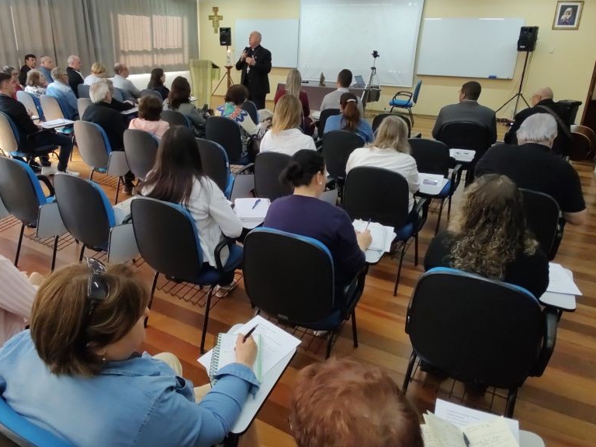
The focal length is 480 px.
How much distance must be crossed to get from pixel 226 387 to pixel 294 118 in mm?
2899

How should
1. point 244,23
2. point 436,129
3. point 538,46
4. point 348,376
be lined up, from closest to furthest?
1. point 348,376
2. point 436,129
3. point 538,46
4. point 244,23

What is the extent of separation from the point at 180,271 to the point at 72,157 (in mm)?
4772

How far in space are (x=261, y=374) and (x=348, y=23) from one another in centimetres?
1000

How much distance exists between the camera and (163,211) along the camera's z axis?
2.25 m

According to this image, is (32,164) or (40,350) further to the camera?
(32,164)

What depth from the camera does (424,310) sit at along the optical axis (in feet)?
6.07

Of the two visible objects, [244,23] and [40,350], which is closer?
[40,350]

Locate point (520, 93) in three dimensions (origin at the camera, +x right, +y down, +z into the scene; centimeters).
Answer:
(403, -237, 921)

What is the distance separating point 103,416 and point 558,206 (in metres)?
2.56

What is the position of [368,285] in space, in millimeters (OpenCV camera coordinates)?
(470, 429, 3311)

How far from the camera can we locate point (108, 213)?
8.30ft

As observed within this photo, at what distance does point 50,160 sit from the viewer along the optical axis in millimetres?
6154

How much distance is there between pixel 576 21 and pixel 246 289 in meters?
9.16

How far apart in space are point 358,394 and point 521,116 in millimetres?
4797

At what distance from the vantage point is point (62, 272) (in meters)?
1.06

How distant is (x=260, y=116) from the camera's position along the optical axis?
593 cm

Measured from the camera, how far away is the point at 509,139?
492cm

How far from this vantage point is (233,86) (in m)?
5.19

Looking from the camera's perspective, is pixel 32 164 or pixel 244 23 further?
pixel 244 23

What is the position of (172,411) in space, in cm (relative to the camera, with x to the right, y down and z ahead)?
(-29, 43, 107)

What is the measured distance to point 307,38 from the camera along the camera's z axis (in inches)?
424

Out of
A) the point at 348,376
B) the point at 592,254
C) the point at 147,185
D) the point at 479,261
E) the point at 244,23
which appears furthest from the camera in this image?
the point at 244,23
